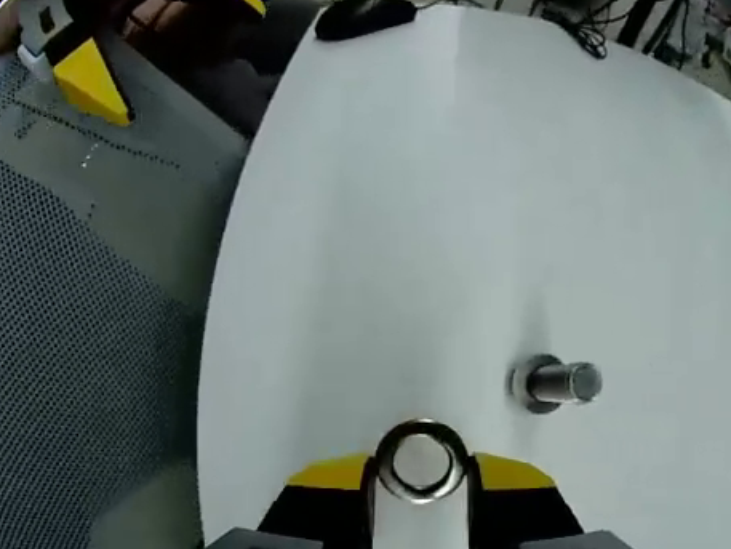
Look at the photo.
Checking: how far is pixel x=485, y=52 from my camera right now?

0.282 meters

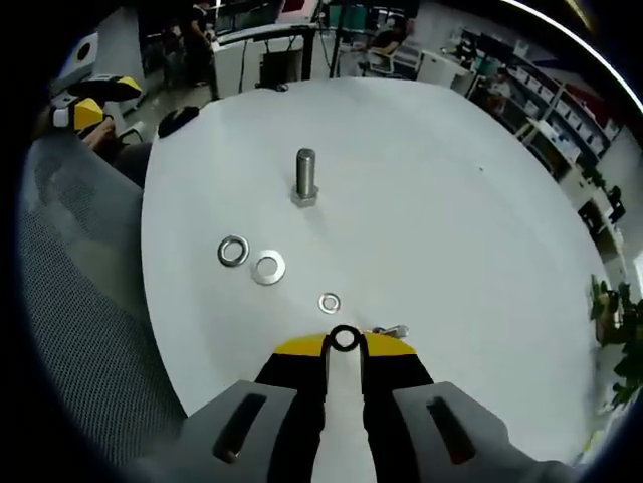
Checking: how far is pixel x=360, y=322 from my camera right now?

0.185 meters

